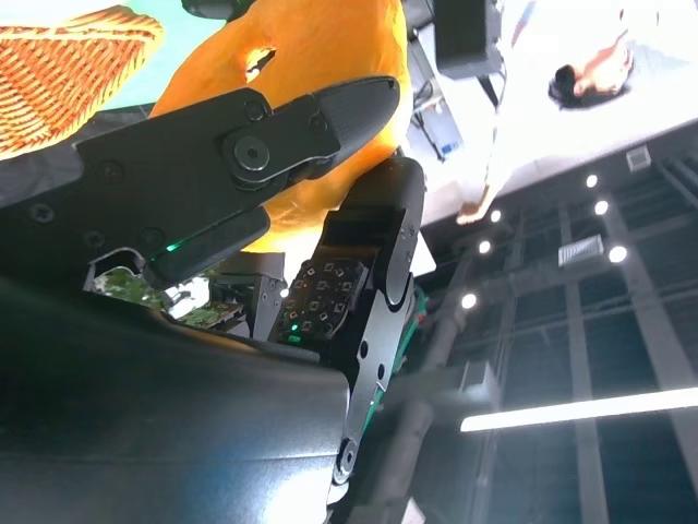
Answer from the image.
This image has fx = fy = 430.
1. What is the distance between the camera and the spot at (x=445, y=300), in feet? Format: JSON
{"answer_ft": 16.9}
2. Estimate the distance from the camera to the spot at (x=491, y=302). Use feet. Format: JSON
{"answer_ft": 16.2}
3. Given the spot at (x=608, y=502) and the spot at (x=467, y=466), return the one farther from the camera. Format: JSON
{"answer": "spot at (x=467, y=466)"}
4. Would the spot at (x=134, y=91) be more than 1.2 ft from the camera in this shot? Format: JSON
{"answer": true}
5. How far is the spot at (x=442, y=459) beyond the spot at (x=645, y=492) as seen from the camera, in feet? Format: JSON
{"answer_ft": 3.7}
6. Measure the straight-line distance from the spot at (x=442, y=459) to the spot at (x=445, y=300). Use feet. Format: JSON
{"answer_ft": 7.0}
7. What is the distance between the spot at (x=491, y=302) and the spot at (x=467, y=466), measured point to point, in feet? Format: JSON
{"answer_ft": 7.2}
